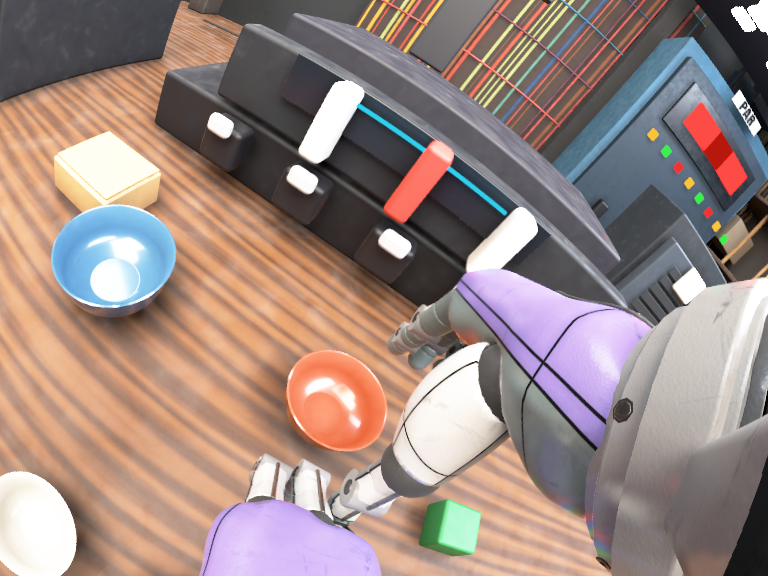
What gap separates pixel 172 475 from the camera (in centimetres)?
21.9

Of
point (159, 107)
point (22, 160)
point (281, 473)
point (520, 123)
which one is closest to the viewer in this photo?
point (281, 473)

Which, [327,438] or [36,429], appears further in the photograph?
[327,438]

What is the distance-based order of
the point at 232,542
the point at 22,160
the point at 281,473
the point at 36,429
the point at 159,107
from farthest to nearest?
the point at 159,107 → the point at 22,160 → the point at 36,429 → the point at 281,473 → the point at 232,542

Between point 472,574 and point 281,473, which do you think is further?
point 472,574

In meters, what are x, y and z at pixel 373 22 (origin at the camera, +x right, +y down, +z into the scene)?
(-0.072, -1.824, 1.945)

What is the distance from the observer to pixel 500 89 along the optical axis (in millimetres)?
2018

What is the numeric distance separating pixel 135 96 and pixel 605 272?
904 mm

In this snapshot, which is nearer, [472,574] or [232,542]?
[232,542]

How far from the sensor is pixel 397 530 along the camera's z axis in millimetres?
288

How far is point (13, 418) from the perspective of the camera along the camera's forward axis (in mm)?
155

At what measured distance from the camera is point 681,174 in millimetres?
1441

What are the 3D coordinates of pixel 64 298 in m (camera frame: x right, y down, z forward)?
(-0.307, 0.010, 0.240)

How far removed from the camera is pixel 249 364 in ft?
1.062

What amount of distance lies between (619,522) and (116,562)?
30.5 cm

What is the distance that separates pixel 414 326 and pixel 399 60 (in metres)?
0.549

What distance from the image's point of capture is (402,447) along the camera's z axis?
3.86 inches

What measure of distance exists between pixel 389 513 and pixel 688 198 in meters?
2.290

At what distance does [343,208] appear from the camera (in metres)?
0.457

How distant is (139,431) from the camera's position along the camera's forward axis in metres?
0.224

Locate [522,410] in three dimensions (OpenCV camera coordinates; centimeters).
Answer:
(2.9, 2.5, 6.6)

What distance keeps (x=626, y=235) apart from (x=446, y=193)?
3.153ft

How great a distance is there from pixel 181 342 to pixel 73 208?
0.224m
